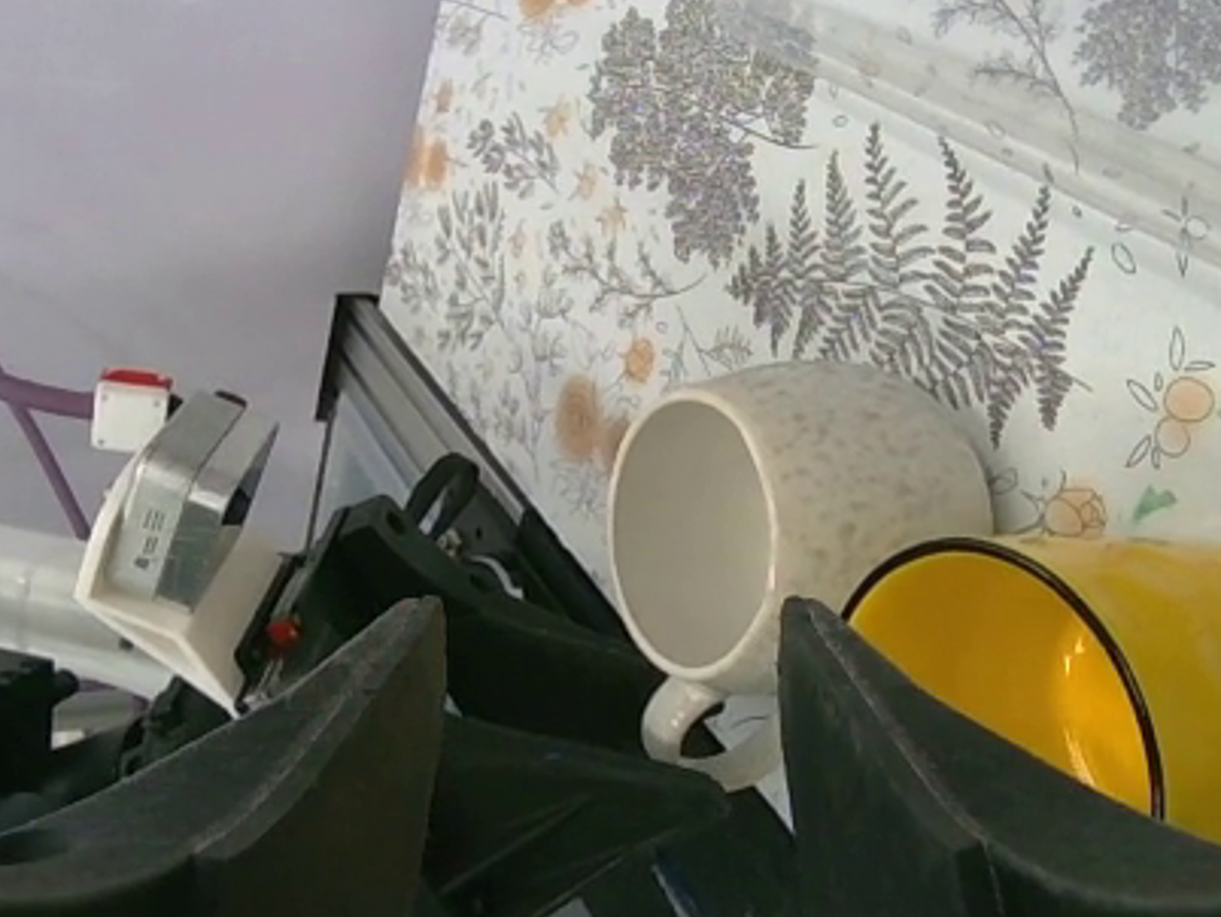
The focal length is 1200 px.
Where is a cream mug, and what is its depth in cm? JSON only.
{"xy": [797, 520], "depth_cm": 28.8}
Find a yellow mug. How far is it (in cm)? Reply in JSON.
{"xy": [1176, 672], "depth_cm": 21.3}
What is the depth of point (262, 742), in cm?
9.6
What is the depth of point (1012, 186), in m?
0.34
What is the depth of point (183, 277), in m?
0.73
